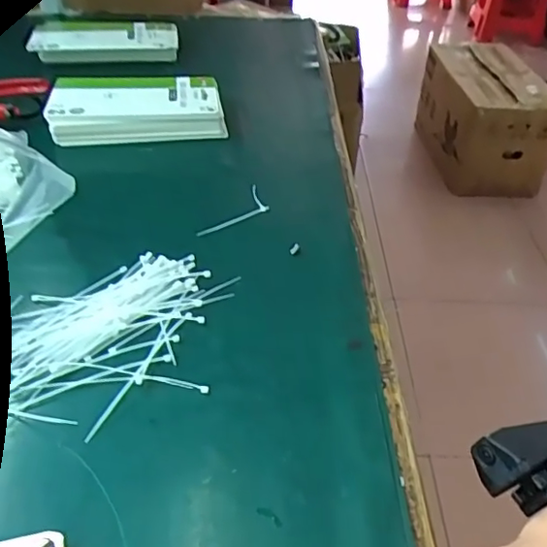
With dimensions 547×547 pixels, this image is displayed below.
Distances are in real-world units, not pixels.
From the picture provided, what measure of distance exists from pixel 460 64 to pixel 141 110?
179.4 cm

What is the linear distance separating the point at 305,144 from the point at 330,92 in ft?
0.464

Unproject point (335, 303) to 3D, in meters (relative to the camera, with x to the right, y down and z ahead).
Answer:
(0.047, 0.023, 0.449)

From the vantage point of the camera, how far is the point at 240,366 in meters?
0.386

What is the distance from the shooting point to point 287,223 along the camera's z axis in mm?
516

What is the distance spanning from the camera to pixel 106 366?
1.257ft

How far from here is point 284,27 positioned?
38.34 inches

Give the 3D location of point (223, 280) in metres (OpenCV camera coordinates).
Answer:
(-0.039, 0.006, 0.452)

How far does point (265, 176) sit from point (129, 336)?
24.0cm

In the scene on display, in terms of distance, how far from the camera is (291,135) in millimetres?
639

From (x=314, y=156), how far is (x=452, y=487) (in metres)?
0.867

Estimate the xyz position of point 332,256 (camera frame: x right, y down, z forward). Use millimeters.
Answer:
(49, -14, 489)

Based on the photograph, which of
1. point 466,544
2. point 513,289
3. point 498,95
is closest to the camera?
point 466,544

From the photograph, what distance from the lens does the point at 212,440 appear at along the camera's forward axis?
0.344 meters

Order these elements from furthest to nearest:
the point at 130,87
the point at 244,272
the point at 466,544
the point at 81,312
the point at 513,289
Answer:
the point at 513,289, the point at 466,544, the point at 130,87, the point at 244,272, the point at 81,312

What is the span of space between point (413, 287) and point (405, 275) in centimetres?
4.0

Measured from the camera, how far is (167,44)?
0.791 m

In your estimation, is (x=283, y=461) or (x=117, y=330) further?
(x=117, y=330)

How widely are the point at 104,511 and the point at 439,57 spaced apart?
6.996 feet

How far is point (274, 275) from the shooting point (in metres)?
0.469

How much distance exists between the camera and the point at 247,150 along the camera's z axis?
616 mm

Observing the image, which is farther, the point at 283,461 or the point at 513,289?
the point at 513,289

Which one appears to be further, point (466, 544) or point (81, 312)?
point (466, 544)
